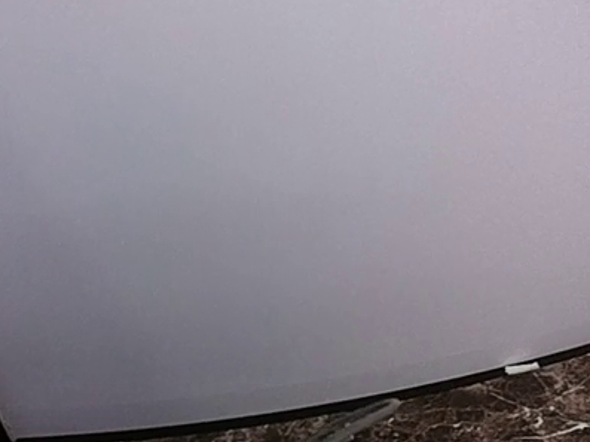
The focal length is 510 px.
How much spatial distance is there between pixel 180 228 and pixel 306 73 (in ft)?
0.695

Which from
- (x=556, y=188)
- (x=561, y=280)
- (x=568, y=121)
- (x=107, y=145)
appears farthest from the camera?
(x=561, y=280)

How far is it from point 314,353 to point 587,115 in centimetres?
49.0

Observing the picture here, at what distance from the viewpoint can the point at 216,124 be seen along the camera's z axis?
1.650 ft

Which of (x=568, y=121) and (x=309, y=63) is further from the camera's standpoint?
(x=568, y=121)

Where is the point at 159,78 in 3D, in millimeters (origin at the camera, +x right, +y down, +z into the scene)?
(-127, -140, 469)

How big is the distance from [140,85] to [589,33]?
21.31 inches

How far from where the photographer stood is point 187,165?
20.30 inches

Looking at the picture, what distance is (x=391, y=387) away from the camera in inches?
28.52

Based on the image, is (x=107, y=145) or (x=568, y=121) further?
(x=568, y=121)

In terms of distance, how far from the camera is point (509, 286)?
69.3 centimetres

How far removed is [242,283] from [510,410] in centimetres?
43.1

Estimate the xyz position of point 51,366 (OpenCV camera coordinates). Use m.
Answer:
(-0.310, 0.184, 0.581)

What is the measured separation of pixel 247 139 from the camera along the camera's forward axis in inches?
20.40

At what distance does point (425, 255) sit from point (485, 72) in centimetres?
23.6

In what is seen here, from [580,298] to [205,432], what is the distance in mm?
623

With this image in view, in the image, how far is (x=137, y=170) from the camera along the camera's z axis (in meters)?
0.504

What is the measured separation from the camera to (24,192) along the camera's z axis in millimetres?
482

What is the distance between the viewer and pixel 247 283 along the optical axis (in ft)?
1.940

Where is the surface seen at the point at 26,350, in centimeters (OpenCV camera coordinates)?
(-33.6, 16.0, 56.3)

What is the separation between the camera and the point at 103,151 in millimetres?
486

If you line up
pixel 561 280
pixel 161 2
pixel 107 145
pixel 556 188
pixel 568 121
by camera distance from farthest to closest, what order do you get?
pixel 561 280 → pixel 556 188 → pixel 568 121 → pixel 107 145 → pixel 161 2

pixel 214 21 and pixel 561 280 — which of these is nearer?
pixel 214 21
